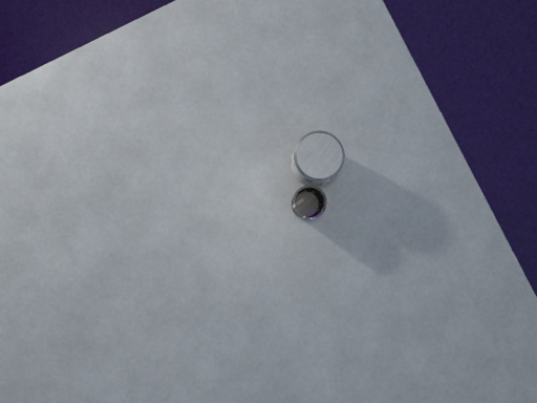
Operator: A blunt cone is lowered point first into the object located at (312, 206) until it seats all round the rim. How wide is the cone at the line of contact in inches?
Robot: ~1.8 inches
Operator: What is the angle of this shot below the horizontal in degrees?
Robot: ~88°
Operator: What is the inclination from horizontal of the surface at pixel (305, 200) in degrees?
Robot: ~0°
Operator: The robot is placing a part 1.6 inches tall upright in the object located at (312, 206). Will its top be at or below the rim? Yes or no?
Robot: yes
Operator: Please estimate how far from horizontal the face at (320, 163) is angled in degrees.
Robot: ~0°
